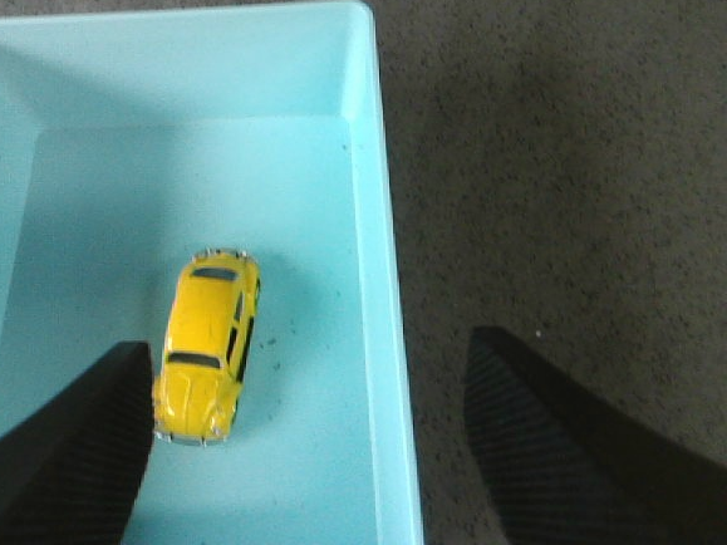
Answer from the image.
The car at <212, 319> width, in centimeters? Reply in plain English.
The car at <212, 319> has a width of 5 centimeters.

